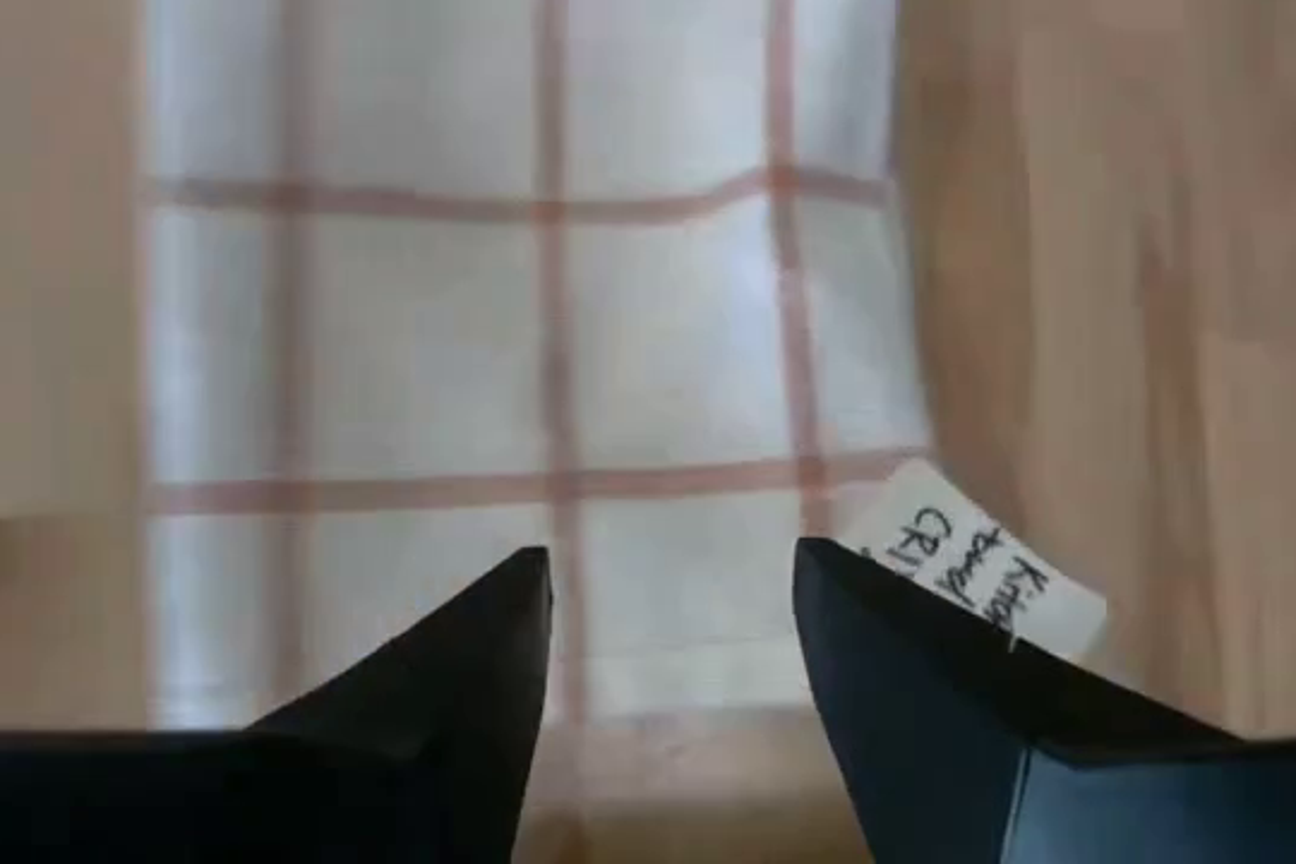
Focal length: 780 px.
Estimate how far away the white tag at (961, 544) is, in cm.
19.5
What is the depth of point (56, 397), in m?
0.166
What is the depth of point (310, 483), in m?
0.170
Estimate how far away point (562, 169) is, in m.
0.177
